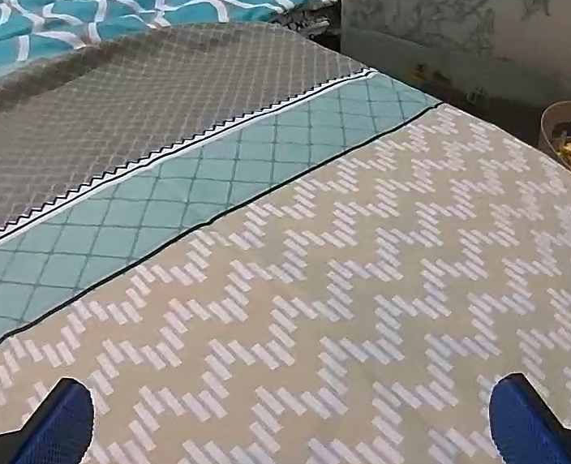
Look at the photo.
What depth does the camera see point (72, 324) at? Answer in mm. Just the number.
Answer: 242
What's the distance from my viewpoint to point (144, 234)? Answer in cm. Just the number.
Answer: 29.5
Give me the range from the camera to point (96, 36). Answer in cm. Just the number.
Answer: 52.5
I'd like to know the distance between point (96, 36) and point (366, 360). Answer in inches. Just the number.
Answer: 19.2
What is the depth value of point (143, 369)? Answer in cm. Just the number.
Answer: 22.5
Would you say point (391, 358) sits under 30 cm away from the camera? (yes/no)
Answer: yes
